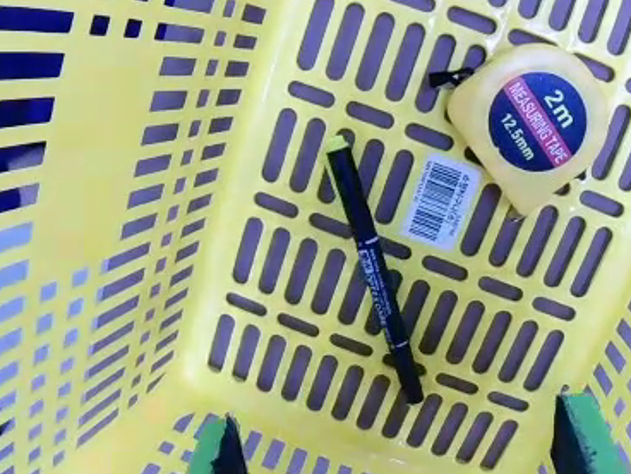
Q: Of the two, the surface at (50,467) and the surface at (556,218), which one is farther back?
A: The surface at (556,218).
Q: Of the two, the surface at (107,230) and the surface at (551,9), which one is farther back?
A: The surface at (551,9).
Q: Of the two, the surface at (594,407) and the surface at (420,418), which one is farther back?
A: The surface at (420,418).
Q: How far away from the viewer does the surface at (335,442) sit? Report lengths in inches.
A: 12.3in.
